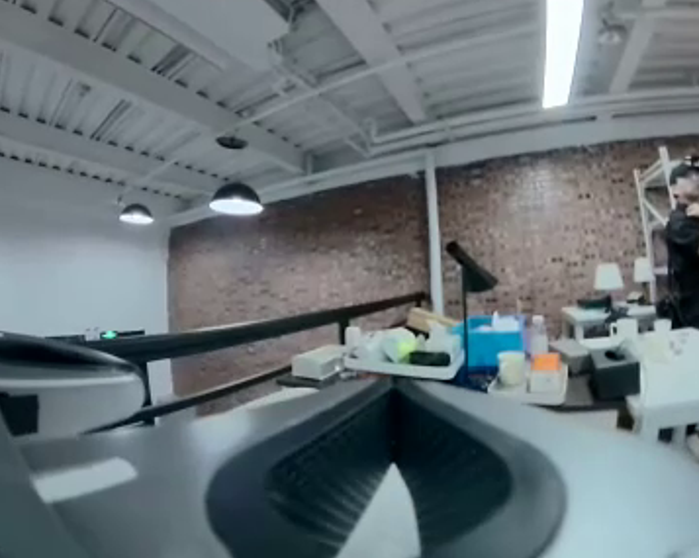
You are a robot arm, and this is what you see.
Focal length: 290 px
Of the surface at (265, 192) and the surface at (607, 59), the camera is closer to the surface at (607, 59).
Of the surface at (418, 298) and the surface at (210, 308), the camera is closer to the surface at (418, 298).
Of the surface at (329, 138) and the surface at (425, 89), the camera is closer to the surface at (425, 89).
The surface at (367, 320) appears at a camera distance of 3.5 m.
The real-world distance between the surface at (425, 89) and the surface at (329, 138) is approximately 1.4 m.
